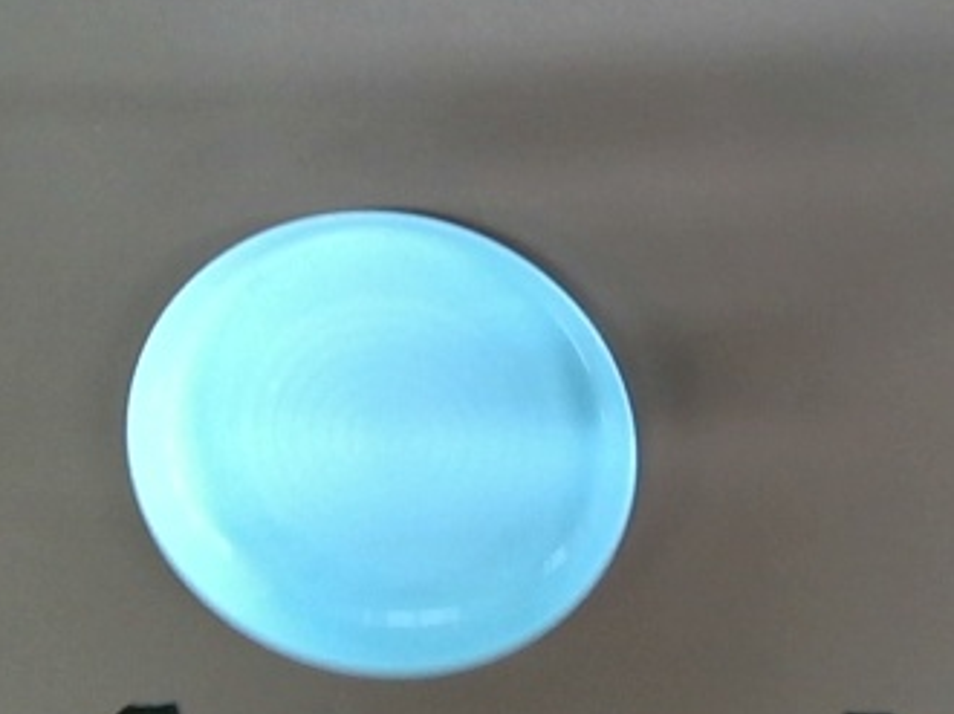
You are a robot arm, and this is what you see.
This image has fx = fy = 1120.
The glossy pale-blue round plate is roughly 18.9 cm across.
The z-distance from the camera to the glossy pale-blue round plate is 41.7 cm.
